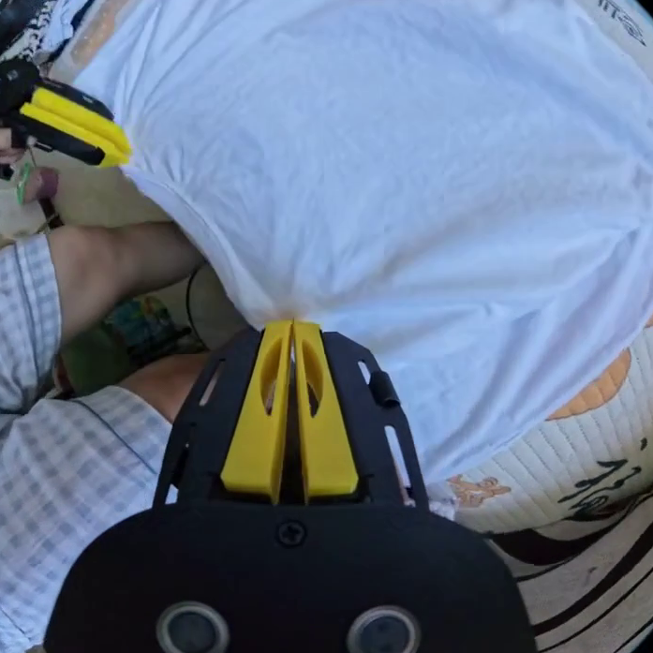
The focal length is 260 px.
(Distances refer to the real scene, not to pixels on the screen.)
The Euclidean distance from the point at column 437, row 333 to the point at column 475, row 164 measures 9.7 centimeters.
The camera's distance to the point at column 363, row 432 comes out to 7.1 centimeters.
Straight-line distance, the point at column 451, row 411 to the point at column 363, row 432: 12.1 centimeters.
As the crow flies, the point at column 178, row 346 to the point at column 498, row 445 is 89.9 centimeters.
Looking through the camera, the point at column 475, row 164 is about 11.6 centimeters away.
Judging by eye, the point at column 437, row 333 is 14.6 centimeters from the camera.
